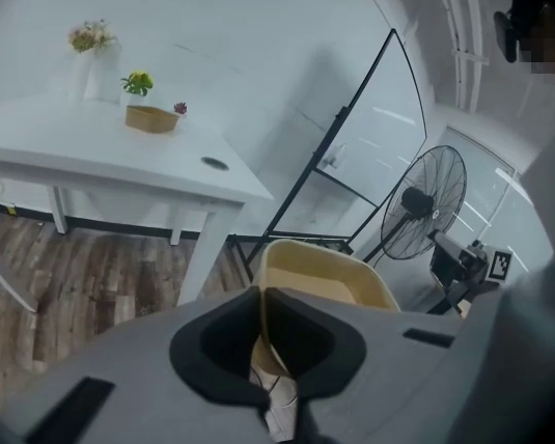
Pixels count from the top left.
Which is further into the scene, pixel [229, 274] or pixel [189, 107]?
pixel [229, 274]
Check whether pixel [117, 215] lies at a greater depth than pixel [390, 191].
no
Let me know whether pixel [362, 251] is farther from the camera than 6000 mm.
no
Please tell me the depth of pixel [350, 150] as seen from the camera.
762 mm
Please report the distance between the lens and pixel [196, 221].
971 mm
